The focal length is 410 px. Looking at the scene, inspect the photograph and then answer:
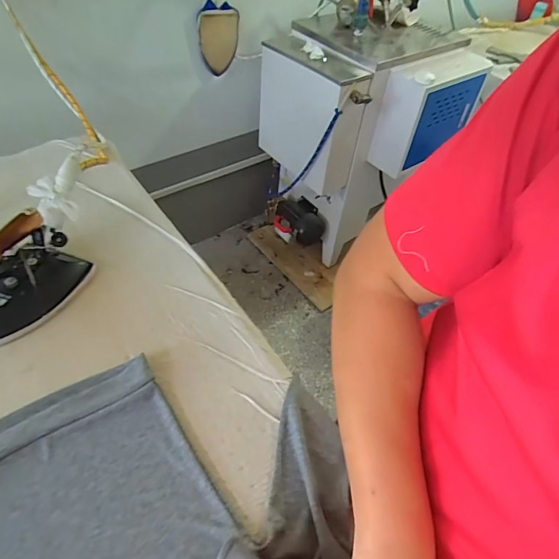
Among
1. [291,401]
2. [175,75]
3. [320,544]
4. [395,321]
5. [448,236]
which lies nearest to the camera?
[448,236]

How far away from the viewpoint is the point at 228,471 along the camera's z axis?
488 millimetres

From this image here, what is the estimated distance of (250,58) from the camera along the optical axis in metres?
1.142

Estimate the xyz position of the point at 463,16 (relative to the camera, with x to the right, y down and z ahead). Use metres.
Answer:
(0.804, -1.147, 1.719)

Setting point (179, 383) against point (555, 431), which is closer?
point (555, 431)

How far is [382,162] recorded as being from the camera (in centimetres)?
125.1

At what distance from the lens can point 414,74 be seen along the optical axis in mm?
1063

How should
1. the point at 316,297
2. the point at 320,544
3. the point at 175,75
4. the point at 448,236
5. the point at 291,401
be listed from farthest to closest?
the point at 316,297 → the point at 175,75 → the point at 291,401 → the point at 320,544 → the point at 448,236

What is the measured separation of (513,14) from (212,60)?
5.971 ft

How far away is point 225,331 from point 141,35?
2.708 ft

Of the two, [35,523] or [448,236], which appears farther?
[35,523]

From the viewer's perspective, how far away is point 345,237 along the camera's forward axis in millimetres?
1554

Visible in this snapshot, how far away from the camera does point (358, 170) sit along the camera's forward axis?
4.303ft

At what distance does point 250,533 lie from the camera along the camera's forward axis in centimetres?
44.6

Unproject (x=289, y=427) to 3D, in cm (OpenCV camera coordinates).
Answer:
(1.3, 18.6, 51.6)

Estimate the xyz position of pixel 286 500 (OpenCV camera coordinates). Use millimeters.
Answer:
(8, 250, 468)

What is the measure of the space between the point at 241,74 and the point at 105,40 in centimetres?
37.0

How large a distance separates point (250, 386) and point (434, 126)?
1012mm

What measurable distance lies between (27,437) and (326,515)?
35.8 cm

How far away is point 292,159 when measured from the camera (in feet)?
4.279

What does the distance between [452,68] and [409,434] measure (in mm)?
1189

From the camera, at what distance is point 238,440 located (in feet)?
1.686

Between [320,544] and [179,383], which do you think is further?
[179,383]
